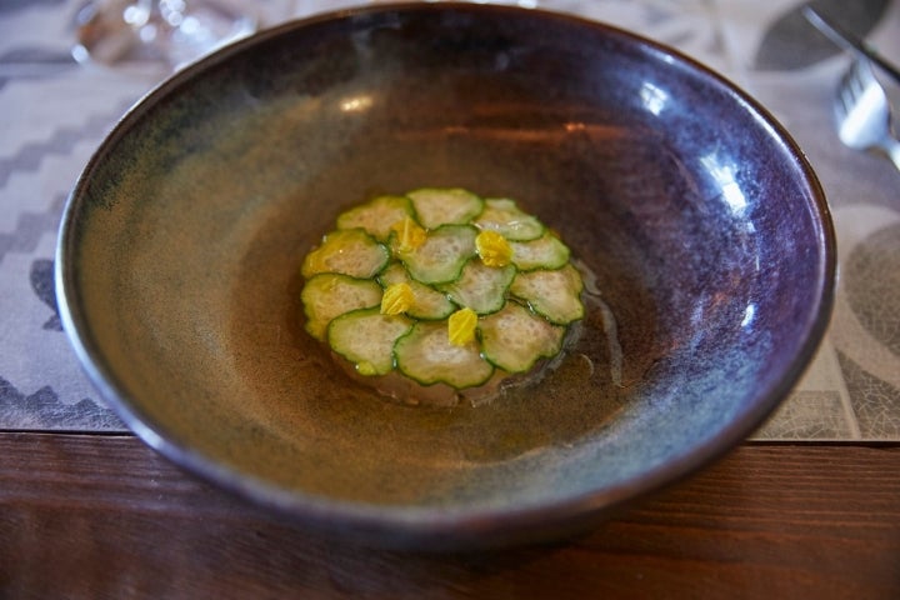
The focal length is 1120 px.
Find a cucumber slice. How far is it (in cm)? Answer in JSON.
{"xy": [440, 358], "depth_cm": 34.9}
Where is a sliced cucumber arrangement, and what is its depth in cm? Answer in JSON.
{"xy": [441, 288], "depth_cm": 37.1}
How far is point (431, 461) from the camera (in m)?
0.322
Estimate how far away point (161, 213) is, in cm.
36.8
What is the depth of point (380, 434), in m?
0.331
